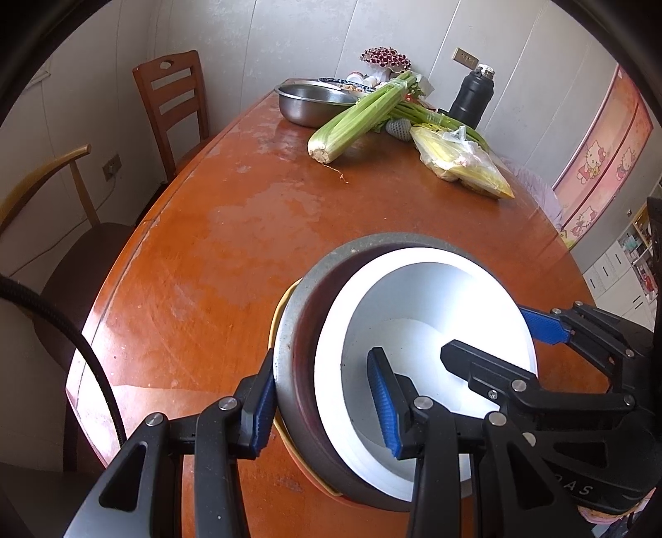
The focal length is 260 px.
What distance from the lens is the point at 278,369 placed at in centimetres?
9.6

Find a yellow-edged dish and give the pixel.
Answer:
[278, 314]

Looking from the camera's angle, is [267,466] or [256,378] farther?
[267,466]

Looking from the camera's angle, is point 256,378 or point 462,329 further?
point 462,329

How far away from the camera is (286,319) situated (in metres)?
0.10

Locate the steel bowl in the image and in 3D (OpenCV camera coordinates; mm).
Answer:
[298,331], at (-12, 17, 102)

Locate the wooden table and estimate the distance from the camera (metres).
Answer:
(215, 248), 0.206 metres

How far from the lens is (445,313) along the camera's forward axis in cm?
13.5

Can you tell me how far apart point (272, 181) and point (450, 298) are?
0.24 meters

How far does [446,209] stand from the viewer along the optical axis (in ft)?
1.08

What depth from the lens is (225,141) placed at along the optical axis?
323mm

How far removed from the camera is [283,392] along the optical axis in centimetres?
9.2

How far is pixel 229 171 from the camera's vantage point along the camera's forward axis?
27.5 cm

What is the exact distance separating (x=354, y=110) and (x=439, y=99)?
919 mm

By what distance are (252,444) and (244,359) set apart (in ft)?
0.33

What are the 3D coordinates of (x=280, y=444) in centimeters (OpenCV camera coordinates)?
(-2.9, 9.5, 13.2)

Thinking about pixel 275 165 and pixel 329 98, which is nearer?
pixel 275 165

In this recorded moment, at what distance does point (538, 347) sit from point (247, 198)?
0.38 m

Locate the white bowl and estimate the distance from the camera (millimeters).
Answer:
(418, 314), 140 millimeters

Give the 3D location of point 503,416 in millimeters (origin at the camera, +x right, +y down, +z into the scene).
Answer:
(59, 42, 62)

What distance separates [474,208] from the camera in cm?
36.1
